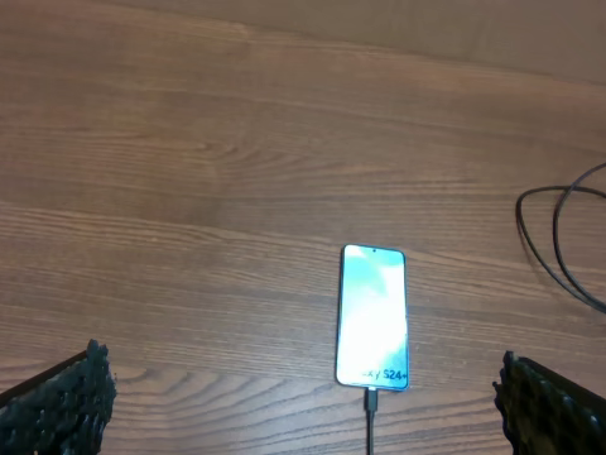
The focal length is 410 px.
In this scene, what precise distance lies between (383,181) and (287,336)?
244 mm

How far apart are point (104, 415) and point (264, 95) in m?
0.546

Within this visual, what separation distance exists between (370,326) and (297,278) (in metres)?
0.095

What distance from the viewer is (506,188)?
0.569m

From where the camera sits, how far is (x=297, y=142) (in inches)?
21.89

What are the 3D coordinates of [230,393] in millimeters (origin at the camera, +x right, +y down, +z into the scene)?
(-70, 160, 395)

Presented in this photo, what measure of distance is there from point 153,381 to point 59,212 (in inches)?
8.60

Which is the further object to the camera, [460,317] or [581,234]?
[581,234]

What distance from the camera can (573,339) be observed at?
47.3 cm

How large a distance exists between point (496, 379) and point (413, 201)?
23.1 centimetres

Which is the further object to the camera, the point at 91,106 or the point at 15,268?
the point at 91,106

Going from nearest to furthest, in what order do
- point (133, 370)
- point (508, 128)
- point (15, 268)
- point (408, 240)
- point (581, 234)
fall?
point (133, 370) < point (15, 268) < point (408, 240) < point (581, 234) < point (508, 128)

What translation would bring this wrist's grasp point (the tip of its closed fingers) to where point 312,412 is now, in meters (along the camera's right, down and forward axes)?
(0.009, 0.146, 0.302)

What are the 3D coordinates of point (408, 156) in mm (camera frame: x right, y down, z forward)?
(148, -100, 572)

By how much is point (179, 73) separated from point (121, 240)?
269mm

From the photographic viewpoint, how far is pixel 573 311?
0.490 metres

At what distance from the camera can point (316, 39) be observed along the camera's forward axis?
66.5 centimetres

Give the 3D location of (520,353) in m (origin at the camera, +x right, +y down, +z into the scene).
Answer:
(0.246, 0.142, 0.456)

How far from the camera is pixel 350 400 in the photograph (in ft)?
1.336

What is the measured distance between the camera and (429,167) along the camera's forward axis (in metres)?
0.568

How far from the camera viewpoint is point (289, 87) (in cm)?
60.5

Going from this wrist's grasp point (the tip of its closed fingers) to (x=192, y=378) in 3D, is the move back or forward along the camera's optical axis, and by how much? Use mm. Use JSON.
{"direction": "forward", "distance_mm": 302}

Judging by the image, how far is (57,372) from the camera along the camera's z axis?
0.259 ft

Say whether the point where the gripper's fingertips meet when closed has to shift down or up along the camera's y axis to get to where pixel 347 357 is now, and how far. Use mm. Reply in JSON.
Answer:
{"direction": "down", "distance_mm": 99}

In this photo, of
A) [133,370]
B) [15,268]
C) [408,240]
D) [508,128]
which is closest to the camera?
[133,370]

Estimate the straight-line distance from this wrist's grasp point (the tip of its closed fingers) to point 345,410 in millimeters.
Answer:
342
